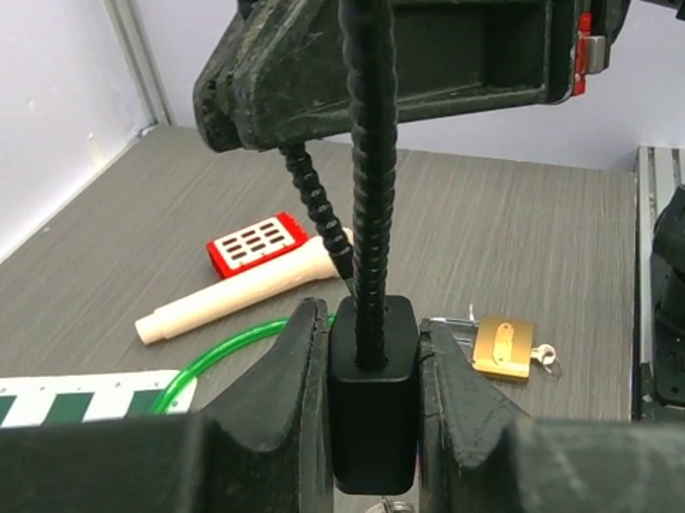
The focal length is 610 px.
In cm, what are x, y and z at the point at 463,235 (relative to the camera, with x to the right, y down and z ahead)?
(13.8, -2.3, 68.7)

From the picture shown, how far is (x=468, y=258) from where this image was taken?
659 millimetres

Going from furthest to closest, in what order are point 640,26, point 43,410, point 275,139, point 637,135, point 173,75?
point 173,75 → point 637,135 → point 640,26 → point 43,410 → point 275,139

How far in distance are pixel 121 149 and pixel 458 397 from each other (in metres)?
0.955

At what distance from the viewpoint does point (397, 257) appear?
0.675 m

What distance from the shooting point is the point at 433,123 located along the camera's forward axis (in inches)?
33.08

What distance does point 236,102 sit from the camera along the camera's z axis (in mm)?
105

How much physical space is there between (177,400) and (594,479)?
565 millimetres

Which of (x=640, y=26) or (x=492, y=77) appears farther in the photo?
(x=640, y=26)

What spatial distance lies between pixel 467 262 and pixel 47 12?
61.6 centimetres

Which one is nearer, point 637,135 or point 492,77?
point 492,77

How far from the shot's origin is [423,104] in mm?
131

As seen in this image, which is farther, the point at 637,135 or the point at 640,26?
the point at 637,135

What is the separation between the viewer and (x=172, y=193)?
32.51 inches

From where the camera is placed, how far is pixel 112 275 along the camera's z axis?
711mm

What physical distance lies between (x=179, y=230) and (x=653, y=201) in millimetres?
566

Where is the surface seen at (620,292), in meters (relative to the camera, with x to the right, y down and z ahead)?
(0.279, 0.036, 0.591)

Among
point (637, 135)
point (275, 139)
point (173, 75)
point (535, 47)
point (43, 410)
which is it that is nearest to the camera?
point (275, 139)

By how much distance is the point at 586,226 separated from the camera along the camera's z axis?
674mm

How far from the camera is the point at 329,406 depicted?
0.116 metres

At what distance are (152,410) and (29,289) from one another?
0.261 m

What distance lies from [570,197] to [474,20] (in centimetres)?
62.7

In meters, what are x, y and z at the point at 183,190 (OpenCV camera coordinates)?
(-0.206, -0.087, 0.826)
